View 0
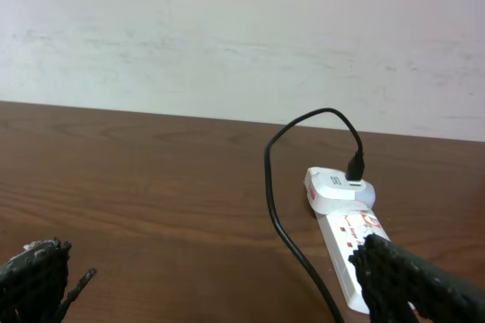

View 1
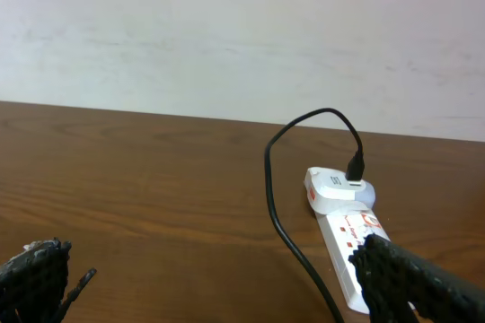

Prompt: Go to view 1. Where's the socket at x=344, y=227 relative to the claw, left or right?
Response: Right

